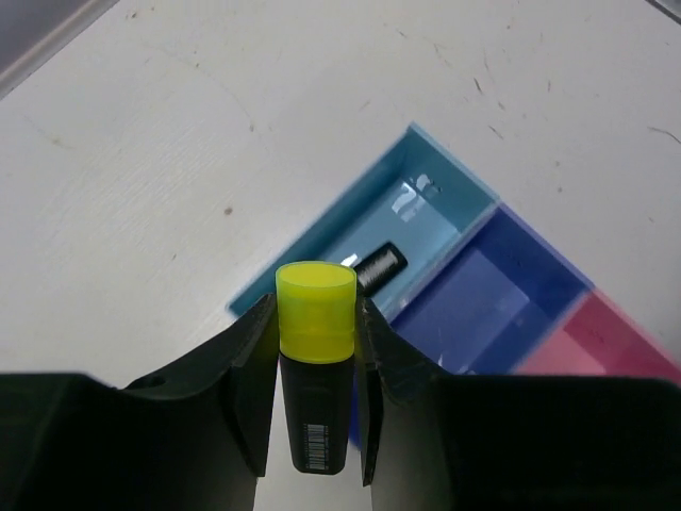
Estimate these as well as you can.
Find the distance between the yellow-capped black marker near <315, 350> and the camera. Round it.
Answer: 13 cm
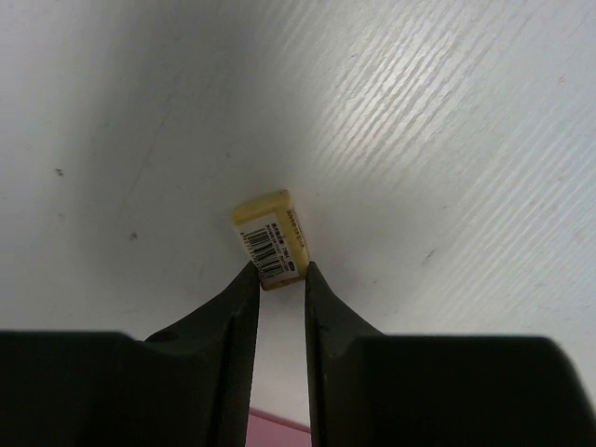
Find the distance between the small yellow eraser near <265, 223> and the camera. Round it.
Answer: 13 cm
